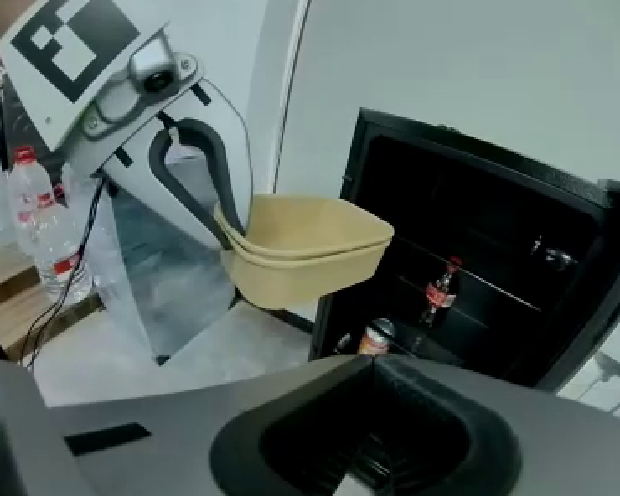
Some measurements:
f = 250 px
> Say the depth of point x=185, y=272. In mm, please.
1034
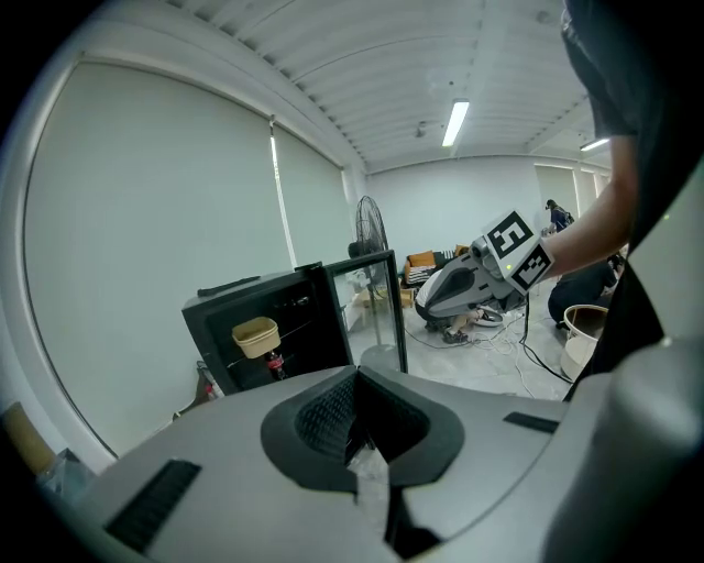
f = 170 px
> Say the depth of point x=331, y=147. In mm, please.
2293
